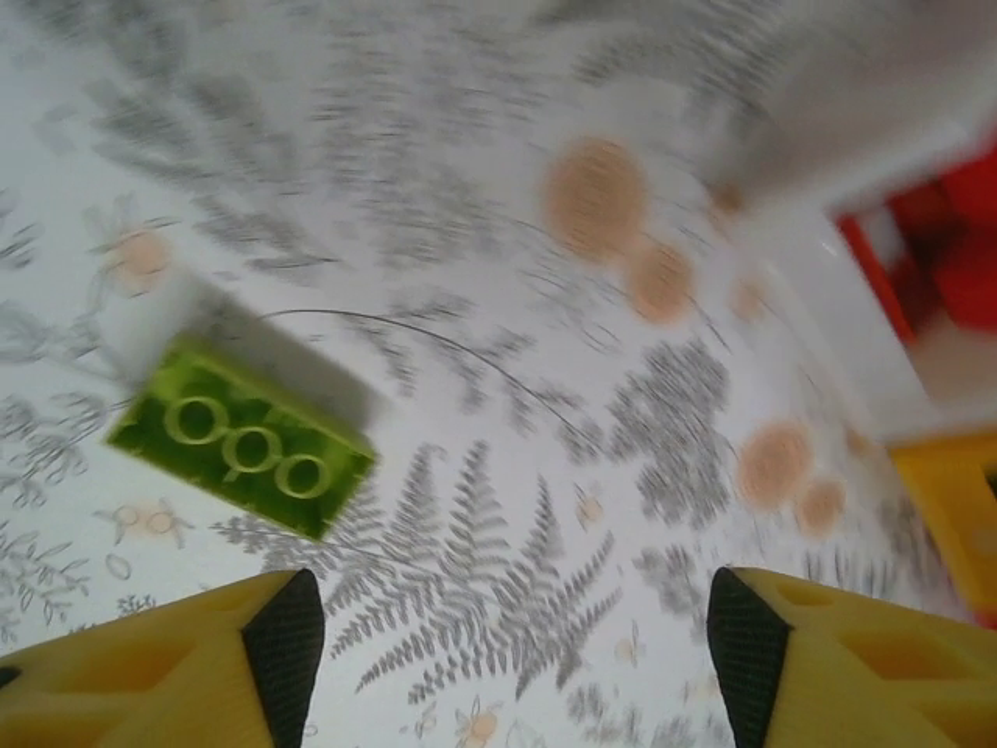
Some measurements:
If the robot turned its wrist camera as little as possible so that the orange-yellow container at 958,497 ended up dead centre, would it turn left or right? Answer: Right.
To slide the green lego at 240,441 to the nearest side edge of the photo, which way should it move, right or left? Answer: Left.
Suppose the orange-yellow container at 958,497 gets nudged to the right in the picture; would it end up more centred? Answer: No.
